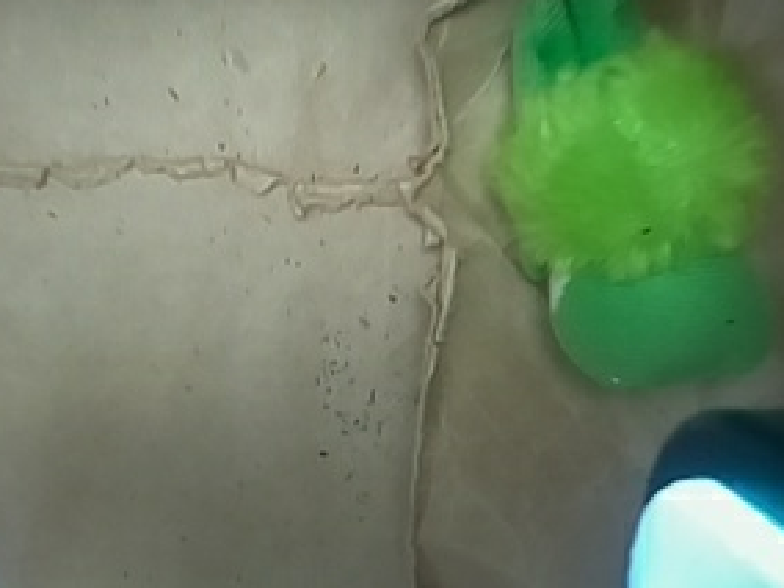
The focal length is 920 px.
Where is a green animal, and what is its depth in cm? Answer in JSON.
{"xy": [633, 180], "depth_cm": 15.0}
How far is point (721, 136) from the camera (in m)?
0.151
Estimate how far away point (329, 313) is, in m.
0.178
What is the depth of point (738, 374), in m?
0.164
